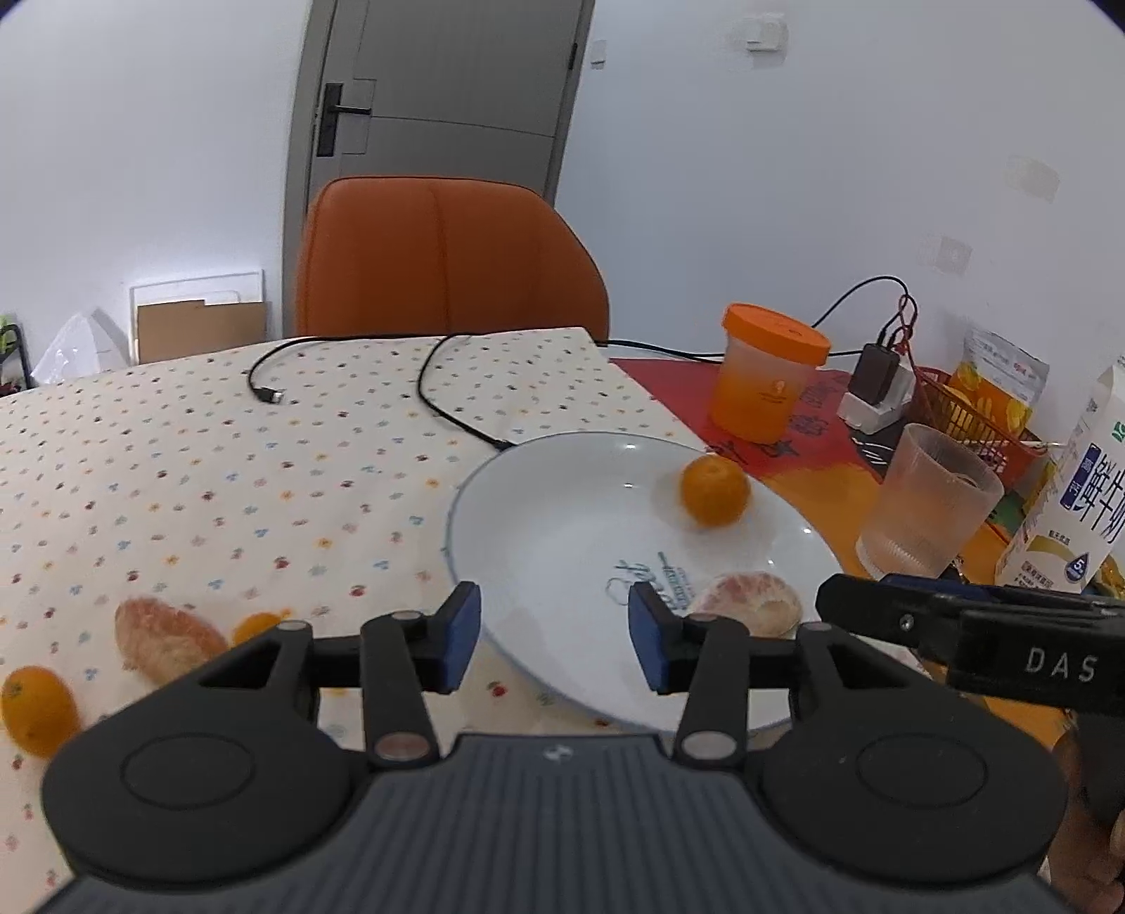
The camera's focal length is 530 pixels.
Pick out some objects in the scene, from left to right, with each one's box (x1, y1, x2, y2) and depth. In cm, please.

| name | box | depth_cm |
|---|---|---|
| pinkish brown oval object | [115, 597, 228, 686] | 16.3 |
| brown cardboard box | [135, 300, 266, 363] | 122.4 |
| orange fruit | [231, 610, 292, 645] | 18.1 |
| brown leather chair | [296, 176, 608, 340] | 55.3 |
| white plate | [446, 432, 840, 733] | 28.4 |
| orange fruit | [680, 454, 751, 527] | 28.9 |
| pinkish brown oval object | [689, 572, 803, 638] | 24.2 |
| orange plastic jar | [710, 304, 830, 444] | 41.0 |
| black power adapter | [848, 343, 900, 406] | 52.1 |
| clear plastic cup | [856, 424, 1004, 579] | 26.4 |
| red wire basket | [908, 368, 1045, 489] | 55.0 |

